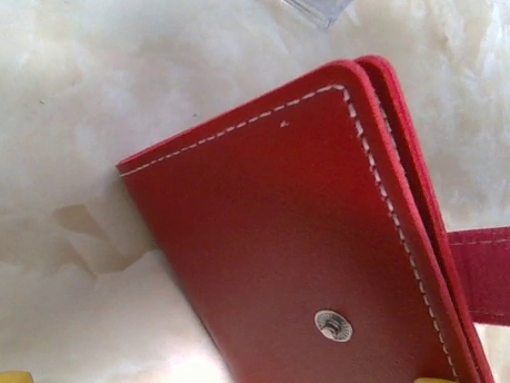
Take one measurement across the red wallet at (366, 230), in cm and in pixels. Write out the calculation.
Physical span ≈ 6.8 cm
Edges: (283, 86), (453, 380)
Span in the image = sqrt((453 - 283)^2 + (380 - 86)^2) = 340 px
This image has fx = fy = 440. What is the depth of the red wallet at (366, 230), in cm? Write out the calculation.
Distance from the camera = focal length * physical span / span in the image = 440 * 6.8 / 340 = 8.8 cm
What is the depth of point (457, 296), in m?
0.083
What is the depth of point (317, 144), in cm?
7.8
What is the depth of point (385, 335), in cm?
9.3
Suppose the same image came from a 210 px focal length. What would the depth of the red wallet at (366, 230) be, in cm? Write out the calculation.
Distance from the camera = focal length * physical span / span in the image = 210 * 6.8 / 340 = 4.2 cm
